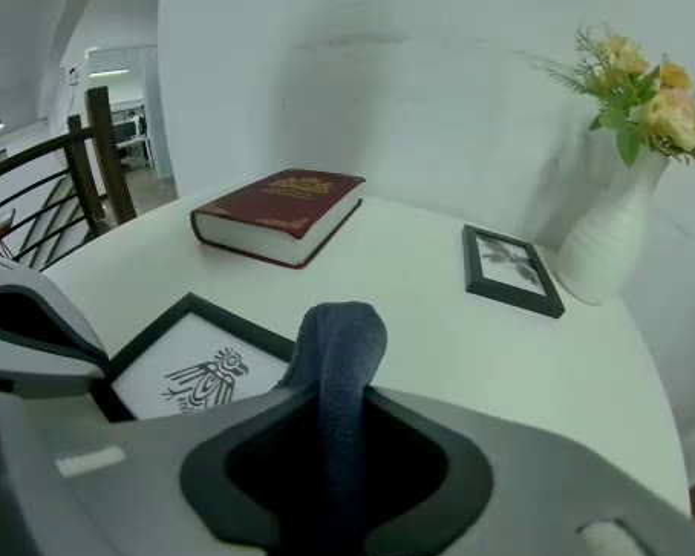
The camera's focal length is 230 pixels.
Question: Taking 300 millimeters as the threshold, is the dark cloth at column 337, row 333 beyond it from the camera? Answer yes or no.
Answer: no

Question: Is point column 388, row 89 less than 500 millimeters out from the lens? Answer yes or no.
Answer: yes

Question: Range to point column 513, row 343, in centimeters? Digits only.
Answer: 17.4

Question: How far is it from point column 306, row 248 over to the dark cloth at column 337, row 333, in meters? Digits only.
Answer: 0.142

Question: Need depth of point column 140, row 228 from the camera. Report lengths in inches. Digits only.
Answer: 11.5

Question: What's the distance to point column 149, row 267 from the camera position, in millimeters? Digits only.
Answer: 223

